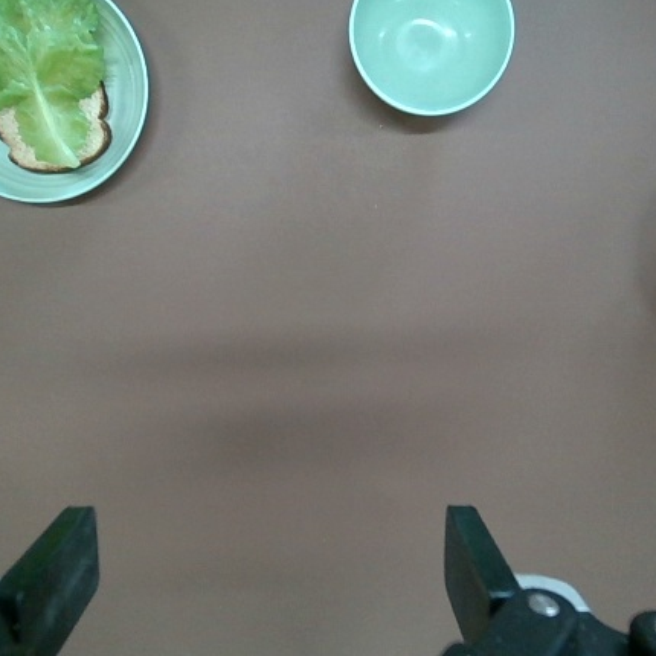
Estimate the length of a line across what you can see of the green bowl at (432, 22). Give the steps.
Physical span ≈ 13.4 cm
Opposite edges: (350, 29), (513, 29)
Span in pixels = 513 - 350 = 163 px
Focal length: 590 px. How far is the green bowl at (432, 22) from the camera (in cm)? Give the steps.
Depth = focal length * physical span / span in pixels = 590 * 13.4 / 163 = 48.5 cm
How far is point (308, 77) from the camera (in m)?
0.532
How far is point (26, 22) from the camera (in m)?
0.495
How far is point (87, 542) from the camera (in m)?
0.145
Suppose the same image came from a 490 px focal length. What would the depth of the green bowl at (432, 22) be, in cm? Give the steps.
Depth = focal length * physical span / span in pixels = 490 * 13.4 / 163 = 40.3 cm
